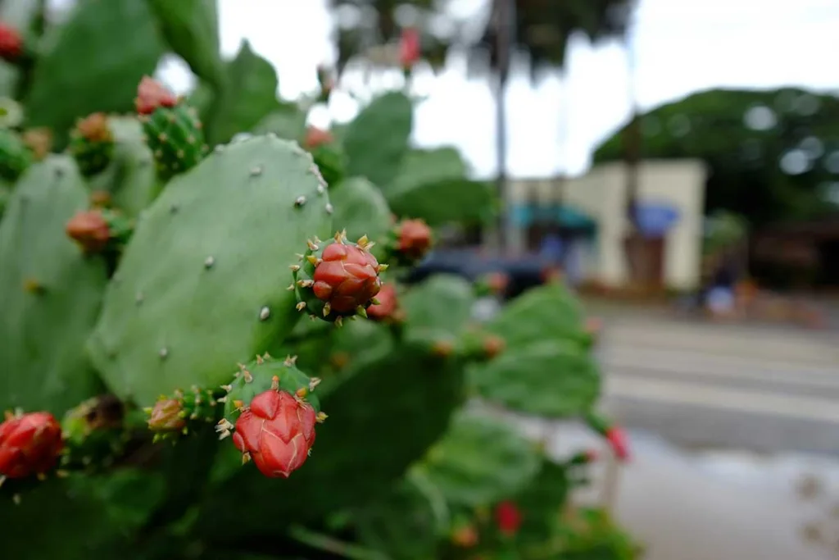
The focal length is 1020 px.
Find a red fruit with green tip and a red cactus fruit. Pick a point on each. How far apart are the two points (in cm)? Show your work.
Red fruit with green tip: pixel (337, 279), depth ≈ 34.6 cm
Red cactus fruit: pixel (276, 432), depth ≈ 33.4 cm
Offset across the image ≈ 5.4 cm
Depth offset = 34.6 − 33.4 = 1.2 cm
Distance = √(offset across the image² + depth offset²) = √(5.4² + 1.2²) = 5.5 cm
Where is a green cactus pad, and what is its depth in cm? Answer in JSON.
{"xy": [209, 270], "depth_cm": 42.6}
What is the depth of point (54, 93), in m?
0.602
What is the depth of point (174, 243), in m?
0.444
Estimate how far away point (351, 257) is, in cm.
34.8
